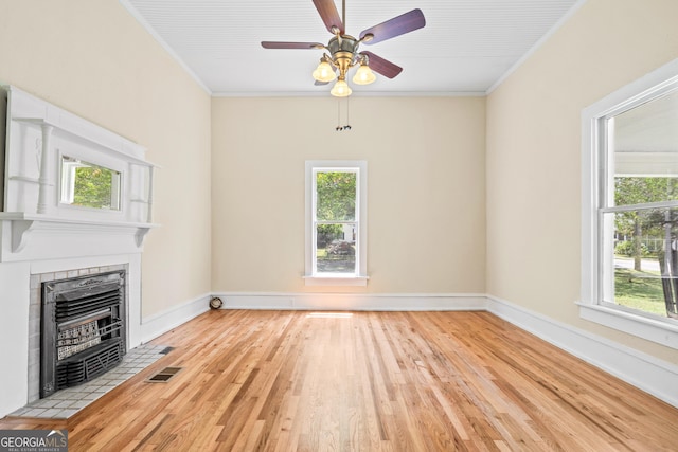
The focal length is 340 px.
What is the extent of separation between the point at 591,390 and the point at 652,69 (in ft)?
7.67

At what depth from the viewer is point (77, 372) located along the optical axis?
8.06 feet

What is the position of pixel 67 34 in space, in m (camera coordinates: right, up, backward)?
(-2.02, 1.42, -2.55)

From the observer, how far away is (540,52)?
3.80 m

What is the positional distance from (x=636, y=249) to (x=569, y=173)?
938mm

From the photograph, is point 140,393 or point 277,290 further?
point 277,290

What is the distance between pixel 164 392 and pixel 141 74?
3.00 meters

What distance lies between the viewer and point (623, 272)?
285 centimetres

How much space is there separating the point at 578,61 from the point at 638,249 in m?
1.77

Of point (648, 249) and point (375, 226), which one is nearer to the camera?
point (648, 249)

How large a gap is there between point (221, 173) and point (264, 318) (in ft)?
7.40

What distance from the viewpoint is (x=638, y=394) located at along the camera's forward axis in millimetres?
2410

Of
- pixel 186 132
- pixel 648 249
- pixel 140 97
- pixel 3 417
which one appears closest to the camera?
pixel 3 417

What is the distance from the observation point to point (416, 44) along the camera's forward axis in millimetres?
3895

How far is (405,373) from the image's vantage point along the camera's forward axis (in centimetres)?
277

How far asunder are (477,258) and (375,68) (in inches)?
134

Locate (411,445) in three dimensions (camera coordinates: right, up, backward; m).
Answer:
(0.38, -1.16, -1.82)

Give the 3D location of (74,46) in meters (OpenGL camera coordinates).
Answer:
(-2.02, 1.37, -2.62)

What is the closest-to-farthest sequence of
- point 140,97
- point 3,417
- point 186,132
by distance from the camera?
point 3,417 → point 140,97 → point 186,132

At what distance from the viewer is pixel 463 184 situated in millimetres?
5188

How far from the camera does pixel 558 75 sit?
11.4 feet

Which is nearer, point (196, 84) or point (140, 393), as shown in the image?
point (140, 393)

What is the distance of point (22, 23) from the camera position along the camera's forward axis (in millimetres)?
2191
